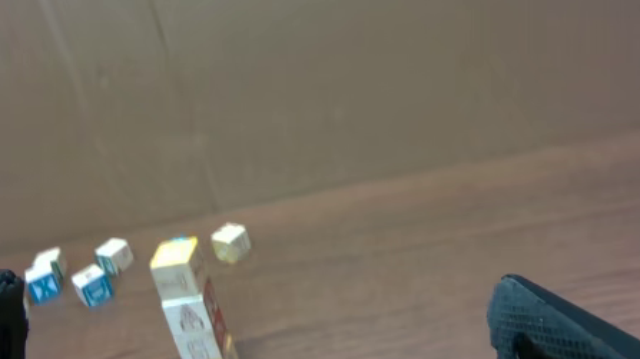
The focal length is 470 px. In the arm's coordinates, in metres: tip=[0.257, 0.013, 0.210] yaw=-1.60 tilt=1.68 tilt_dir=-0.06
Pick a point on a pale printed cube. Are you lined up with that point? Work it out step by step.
Pale printed cube: at (178, 263)
Where the gripper would land, going straight down: below the picture
Offset right in the picture ~ -0.093 m
Offset up in the picture ~ 0.193 m
Picture right, in the arm's axes = (cos(yaw), sin(yaw)) = (cos(-1.60), sin(-1.60)) = (-0.029, -1.000)
Picture up, in the arm's axes = (-sin(yaw), cos(yaw)) = (1.000, -0.029)
Move = offset right * picture right + offset up * picture up = -0.093 * (-0.029, -1.000) + 0.193 * (1.000, -0.029) = (0.196, 0.087) m
Target = tip + move = (0.257, 0.013) + (0.196, 0.087) = (0.453, 0.100) m
Length of the move = sqrt(0.196**2 + 0.087**2) = 0.214 m
Lined up (within 0.02 m)? 0.214 >= 0.02, so no
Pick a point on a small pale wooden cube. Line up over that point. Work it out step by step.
Small pale wooden cube: at (229, 238)
Where the gripper would land, going straight down: below the picture
Offset right in the picture ~ -0.099 m
Offset up in the picture ~ 0.374 m
Picture right, in the arm's axes = (cos(yaw), sin(yaw)) = (cos(-1.60), sin(-1.60)) = (-0.029, -1.000)
Picture up, in the arm's axes = (-sin(yaw), cos(yaw)) = (1.000, -0.029)
Move = offset right * picture right + offset up * picture up = -0.099 * (-0.029, -1.000) + 0.374 * (1.000, -0.029) = (0.377, 0.088) m
Target = tip + move = (0.257, 0.013) + (0.377, 0.088) = (0.634, 0.101) m
Length of the move = sqrt(0.377**2 + 0.088**2) = 0.387 m
Lined up before the move (within 0.02 m)? 0.387 >= 0.02, so no
